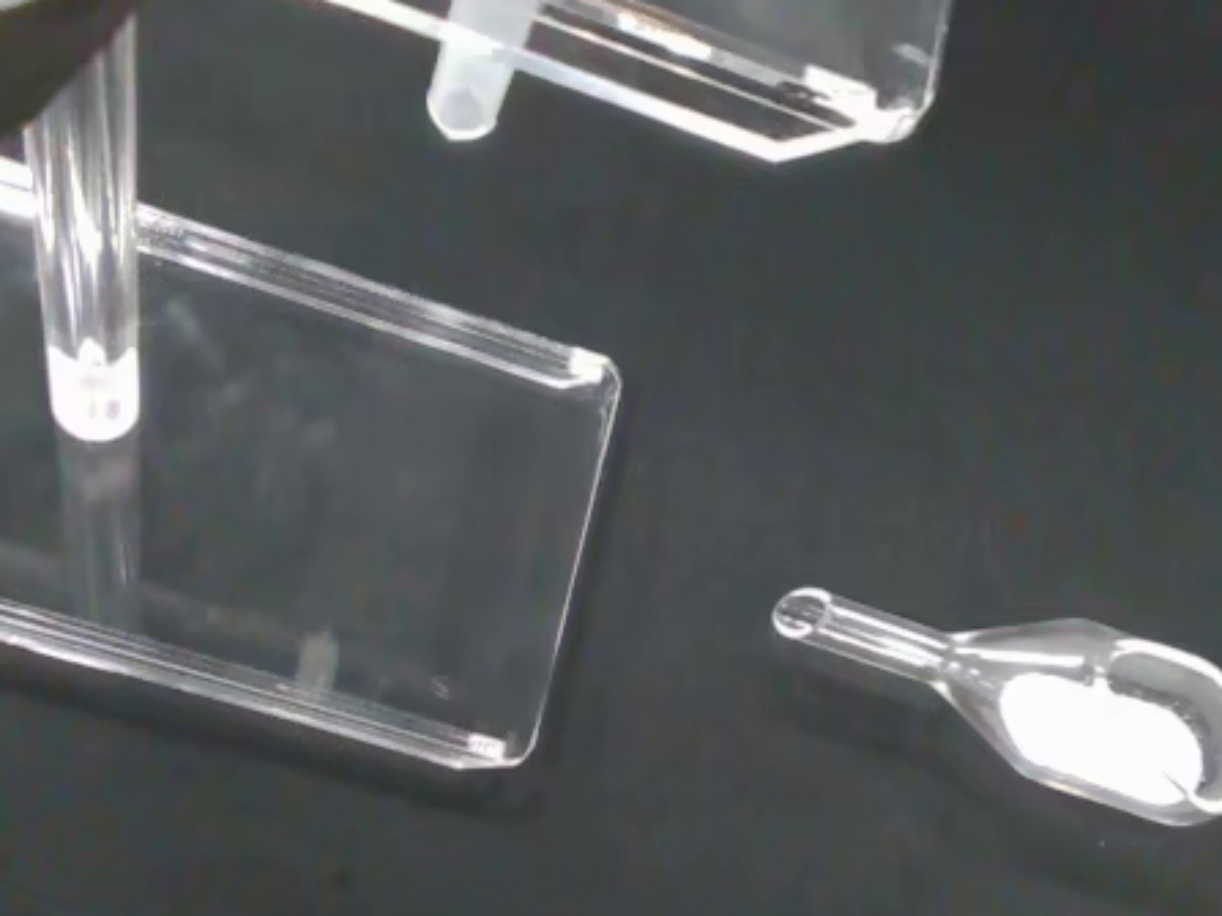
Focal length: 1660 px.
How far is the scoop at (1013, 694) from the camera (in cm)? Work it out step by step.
True span ≈ 2.8 cm
Edges: (995, 751), (1037, 624)
Span in pixels = √((1037 − 995)² + (751 − 624)²) = 134 px
Distance from the camera = focal length × true span ÷ span in pixels = 1660 × 2.8 ÷ 134 = 34.7 cm
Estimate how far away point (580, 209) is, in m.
0.38
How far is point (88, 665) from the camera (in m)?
0.31
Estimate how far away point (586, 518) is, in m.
0.35
